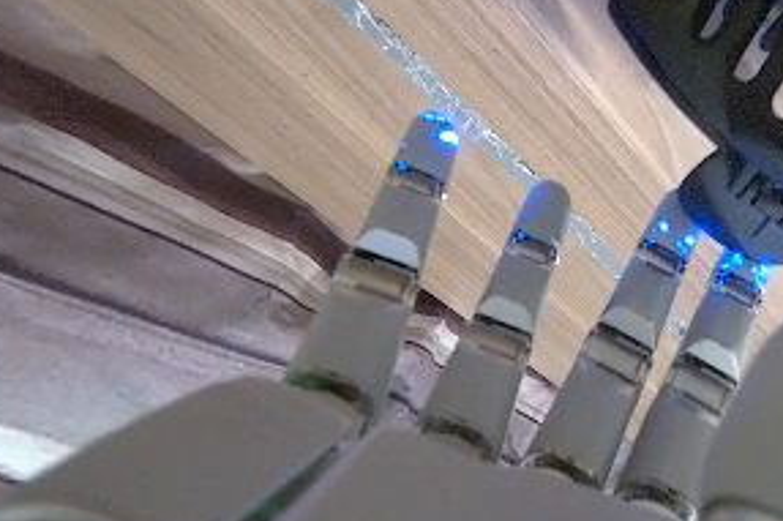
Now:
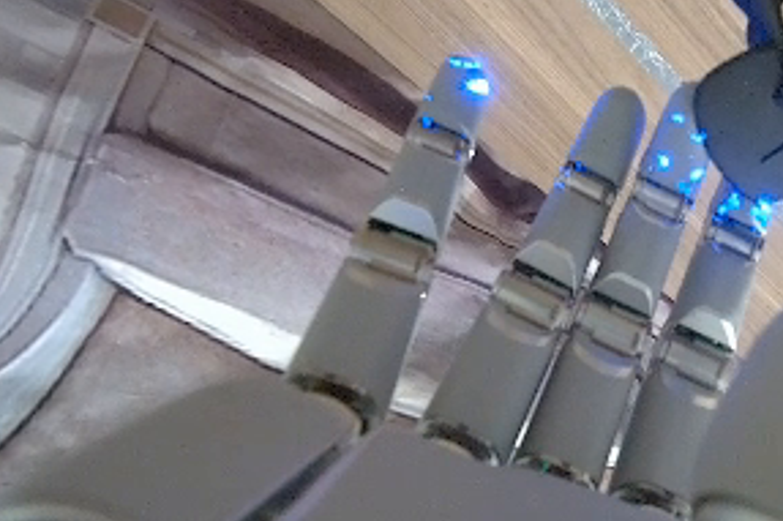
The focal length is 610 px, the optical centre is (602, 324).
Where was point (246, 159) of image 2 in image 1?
[10, 243]
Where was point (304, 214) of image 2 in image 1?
[90, 305]
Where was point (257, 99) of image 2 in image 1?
[29, 173]
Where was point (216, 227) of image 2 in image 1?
out of view
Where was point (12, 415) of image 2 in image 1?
out of view
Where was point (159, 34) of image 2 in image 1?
out of view
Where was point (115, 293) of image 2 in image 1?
out of view
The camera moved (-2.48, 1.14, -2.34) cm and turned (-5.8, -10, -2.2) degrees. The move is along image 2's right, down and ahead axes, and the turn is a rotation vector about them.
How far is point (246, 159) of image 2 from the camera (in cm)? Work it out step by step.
Same point in image 1: (10, 243)
Lens distortion: small, but non-square pixels can throw off triangulation
Depth by eye ≈ 39.9 cm
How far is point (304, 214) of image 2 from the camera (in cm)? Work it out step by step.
Same point in image 1: (90, 305)
Lens distortion: small, but non-square pixels can throw off triangulation
Depth by eye ≈ 42.5 cm
